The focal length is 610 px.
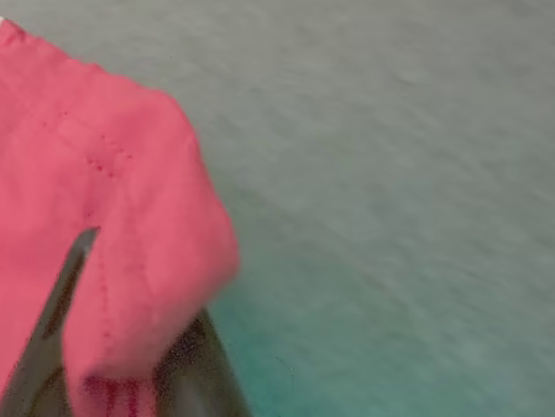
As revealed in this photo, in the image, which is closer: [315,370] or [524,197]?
[315,370]

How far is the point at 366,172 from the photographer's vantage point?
5.96 inches

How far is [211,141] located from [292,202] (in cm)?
2.6

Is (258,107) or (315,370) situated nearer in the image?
(315,370)

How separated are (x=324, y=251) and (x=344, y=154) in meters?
0.027

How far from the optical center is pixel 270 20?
182 millimetres

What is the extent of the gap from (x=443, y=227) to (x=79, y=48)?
0.112 m

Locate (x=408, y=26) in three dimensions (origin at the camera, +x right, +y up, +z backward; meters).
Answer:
(0.034, 0.049, -0.180)

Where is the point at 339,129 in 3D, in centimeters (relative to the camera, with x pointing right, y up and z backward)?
(1.4, 1.9, -15.9)

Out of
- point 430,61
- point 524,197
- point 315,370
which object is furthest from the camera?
point 430,61

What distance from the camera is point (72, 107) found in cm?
13.8

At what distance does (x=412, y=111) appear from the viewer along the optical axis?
162 mm

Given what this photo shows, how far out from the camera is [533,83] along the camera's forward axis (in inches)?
6.60

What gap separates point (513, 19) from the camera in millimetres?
181

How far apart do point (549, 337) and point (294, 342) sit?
0.047 metres

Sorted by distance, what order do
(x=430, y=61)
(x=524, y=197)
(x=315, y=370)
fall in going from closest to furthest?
(x=315, y=370) → (x=524, y=197) → (x=430, y=61)

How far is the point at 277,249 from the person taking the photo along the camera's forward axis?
0.139 m

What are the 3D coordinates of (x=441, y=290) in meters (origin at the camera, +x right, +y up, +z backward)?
(0.032, -0.017, -0.136)

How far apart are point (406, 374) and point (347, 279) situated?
0.071 ft

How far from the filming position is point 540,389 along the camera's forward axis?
12.7 cm

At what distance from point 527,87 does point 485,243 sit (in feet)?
0.154

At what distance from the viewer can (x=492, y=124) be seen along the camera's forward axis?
16.0 centimetres
